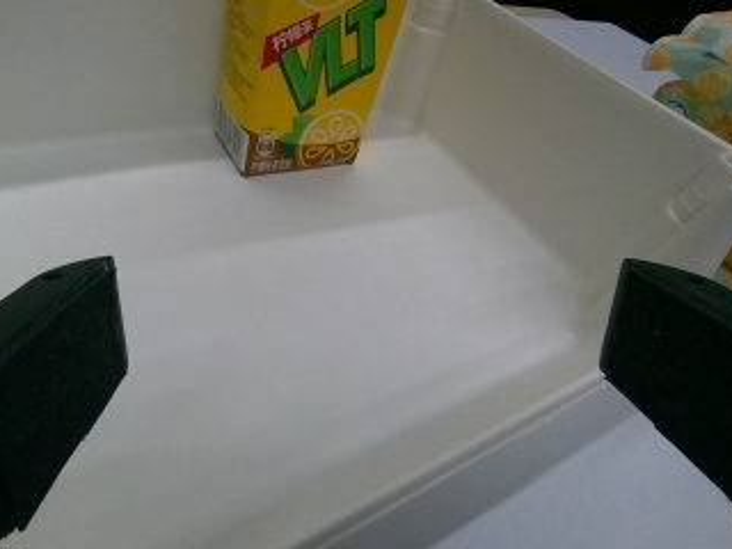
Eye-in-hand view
camera range to the juice carton at pixel (312, 78):
8.3 inches
direct distance the juice carton at pixel (312, 78)–the spot at (637, 364):
6.8 inches
the spot at (85, 200) to the spot at (458, 92) dist:
7.8 inches
